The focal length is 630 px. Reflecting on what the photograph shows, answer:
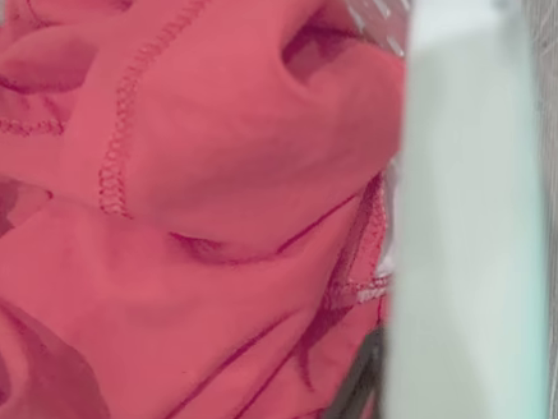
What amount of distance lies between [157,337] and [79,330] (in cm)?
1.9

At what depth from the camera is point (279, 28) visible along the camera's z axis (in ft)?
0.38

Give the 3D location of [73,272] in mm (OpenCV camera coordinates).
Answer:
(-43, 14, 147)

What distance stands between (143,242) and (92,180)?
0.02 meters

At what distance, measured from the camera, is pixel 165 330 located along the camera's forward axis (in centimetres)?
13.8

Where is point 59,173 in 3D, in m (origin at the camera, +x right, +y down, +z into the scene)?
(-0.043, -0.007, 0.140)

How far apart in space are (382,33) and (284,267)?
54mm

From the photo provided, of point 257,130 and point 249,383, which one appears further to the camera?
point 249,383

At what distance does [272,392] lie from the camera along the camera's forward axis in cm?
14.7

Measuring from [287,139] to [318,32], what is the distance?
0.03m

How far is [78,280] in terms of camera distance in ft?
0.48

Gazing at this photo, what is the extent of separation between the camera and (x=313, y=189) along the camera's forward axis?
12.8cm

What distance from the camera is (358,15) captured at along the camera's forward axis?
0.434 feet

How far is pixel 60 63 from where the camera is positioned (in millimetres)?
146

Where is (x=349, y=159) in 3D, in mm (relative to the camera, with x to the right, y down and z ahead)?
(14, -10, 126)

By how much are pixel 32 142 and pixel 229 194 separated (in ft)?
0.16

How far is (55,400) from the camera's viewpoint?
5.88 inches

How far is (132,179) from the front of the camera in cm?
12.3

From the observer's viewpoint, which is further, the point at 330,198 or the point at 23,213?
the point at 23,213

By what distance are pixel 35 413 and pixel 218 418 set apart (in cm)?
3.9
